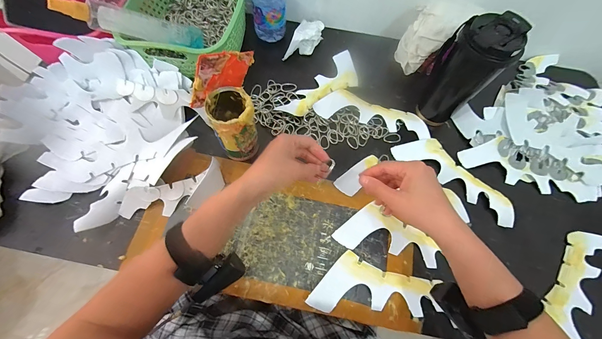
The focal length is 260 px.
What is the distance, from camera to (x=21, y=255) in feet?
3.376

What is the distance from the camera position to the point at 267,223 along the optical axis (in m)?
0.423

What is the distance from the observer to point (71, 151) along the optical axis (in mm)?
443

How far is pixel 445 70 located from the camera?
0.436m

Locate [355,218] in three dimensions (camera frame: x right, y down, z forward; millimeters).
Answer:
(91, 81, 431)

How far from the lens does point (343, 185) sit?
45.1 centimetres

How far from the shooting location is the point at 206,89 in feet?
1.211

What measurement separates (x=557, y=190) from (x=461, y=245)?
0.361 m

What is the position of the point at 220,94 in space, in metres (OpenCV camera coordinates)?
(-0.121, -0.113, 0.390)

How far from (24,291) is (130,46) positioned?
1.201 m

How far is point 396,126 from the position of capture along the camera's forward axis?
1.671 ft

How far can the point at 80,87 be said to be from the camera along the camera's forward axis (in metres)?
0.470

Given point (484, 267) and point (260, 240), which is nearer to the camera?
point (484, 267)

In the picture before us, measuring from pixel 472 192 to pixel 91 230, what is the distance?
0.636 metres

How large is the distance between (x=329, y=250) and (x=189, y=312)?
0.888 ft

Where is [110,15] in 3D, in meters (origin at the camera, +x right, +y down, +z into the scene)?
(-0.293, -0.237, 0.400)

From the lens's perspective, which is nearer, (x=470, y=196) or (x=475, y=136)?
(x=470, y=196)

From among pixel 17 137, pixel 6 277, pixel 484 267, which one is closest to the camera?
pixel 484 267

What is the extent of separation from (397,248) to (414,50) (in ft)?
1.232

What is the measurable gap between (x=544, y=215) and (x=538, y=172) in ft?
0.265

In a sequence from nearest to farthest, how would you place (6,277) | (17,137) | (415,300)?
(415,300) → (17,137) → (6,277)

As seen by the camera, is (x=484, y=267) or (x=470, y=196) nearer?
(x=484, y=267)

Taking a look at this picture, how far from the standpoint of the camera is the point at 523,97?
49.8cm
